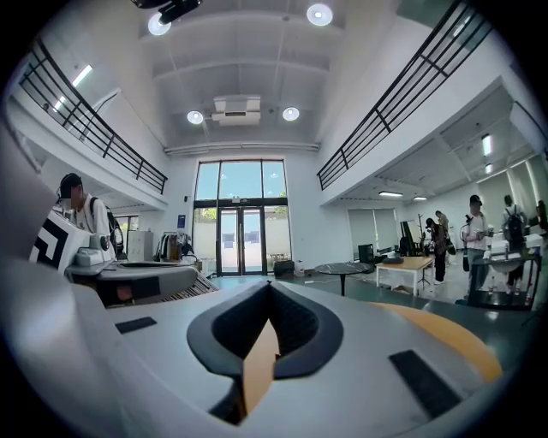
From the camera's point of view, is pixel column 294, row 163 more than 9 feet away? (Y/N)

Y

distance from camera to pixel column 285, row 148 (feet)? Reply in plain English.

14.7 feet from the camera.

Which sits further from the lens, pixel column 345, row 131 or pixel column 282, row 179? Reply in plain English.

That's pixel column 282, row 179.

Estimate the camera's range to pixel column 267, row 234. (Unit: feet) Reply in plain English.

That's 13.5 feet.

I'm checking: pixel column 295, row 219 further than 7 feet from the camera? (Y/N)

Y

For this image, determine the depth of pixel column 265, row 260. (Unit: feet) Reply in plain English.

Approximately 12.9 feet.

